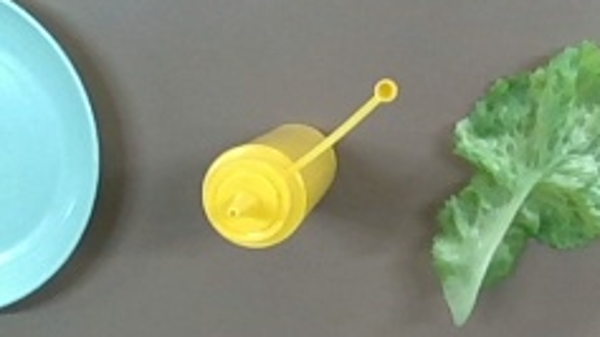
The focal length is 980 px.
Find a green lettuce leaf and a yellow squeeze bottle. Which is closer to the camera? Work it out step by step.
Green lettuce leaf: at (565, 143), depth ≈ 56.4 cm
Yellow squeeze bottle: at (267, 183), depth ≈ 43.5 cm
Depths: 43.5 < 56.4
Closer to the camera: yellow squeeze bottle
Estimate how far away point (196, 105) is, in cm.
57.8
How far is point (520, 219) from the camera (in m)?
0.58
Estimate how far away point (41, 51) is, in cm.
55.7
